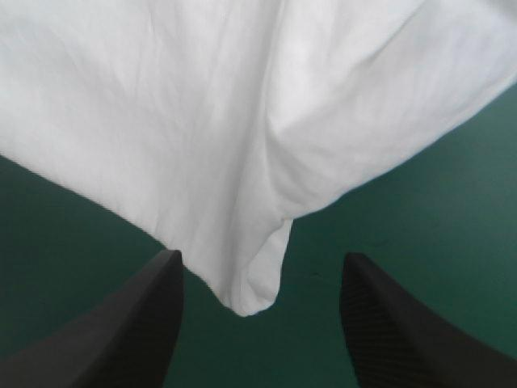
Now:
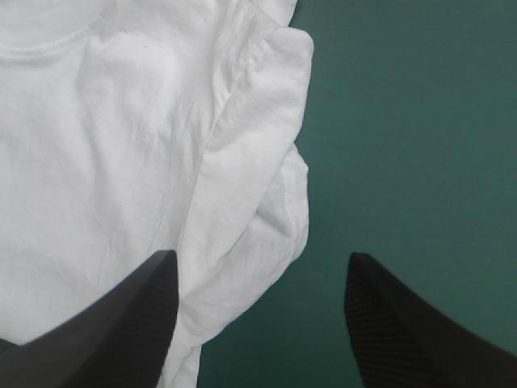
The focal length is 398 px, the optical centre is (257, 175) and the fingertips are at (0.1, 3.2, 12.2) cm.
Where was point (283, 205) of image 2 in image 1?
out of view
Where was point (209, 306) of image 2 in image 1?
[324, 155]
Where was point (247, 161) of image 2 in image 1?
out of view
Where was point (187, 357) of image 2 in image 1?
[275, 231]
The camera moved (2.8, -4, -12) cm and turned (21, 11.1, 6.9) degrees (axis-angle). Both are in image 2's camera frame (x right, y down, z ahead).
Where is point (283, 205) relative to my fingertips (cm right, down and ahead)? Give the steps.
Match in image 1: out of view, so can't triangulate
Estimated depth ≈ 25.2 cm
Right of the camera = (x − centre x) × depth ÷ focal length = (283 − 257) × 25.2 ÷ 398 = 1.6 cm
Down from the camera = (y − centre y) × depth ÷ focal length = (205 − 175) × 25.2 ÷ 398 = 1.9 cm
From the fingertips = (right, down, depth) − fingertips = (1.6, 1.9, 25.2) − (0.1, 3.2, 12.2) = (1.5, -1.3, 13.0) cm
Between the fingers? no
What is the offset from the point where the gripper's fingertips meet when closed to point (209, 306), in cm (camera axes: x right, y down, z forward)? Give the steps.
Match in image 1: (324, 155)
Lens distortion: small
Without the rotation = (324, 155) rotated by (-21, -11.1, -6.9) degrees = (253, 301)
Disparity in x = 253 − 209 = 44 px
Pixels from centre = 253 − 257 = -4 px
Depth = (focal length × move right − pixels from centre × move ahead) ÷ disparity = (398 × 2.8 − (-4) × (-12)) ÷ 44 = (1114.4 − 48) ÷ 44 = 1066.4 ÷ 44 = 24.2 cm
Right of the camera = (x − centre x) × depth ÷ focal length = (209 − 257) × 24.2 ÷ 398 = -2.9 cm
Down from the camera = (y − centre y) × depth ÷ focal length = (306 − 175) × 24.2 ÷ 398 = 8.0 cm
From the fingertips = (right, down, depth) − fingertips = (-2.9, 8.0, 24.2) − (0.1, 3.2, 12.2) = (-3.0, 4.8, 12.0) cm
Between the fingers? no
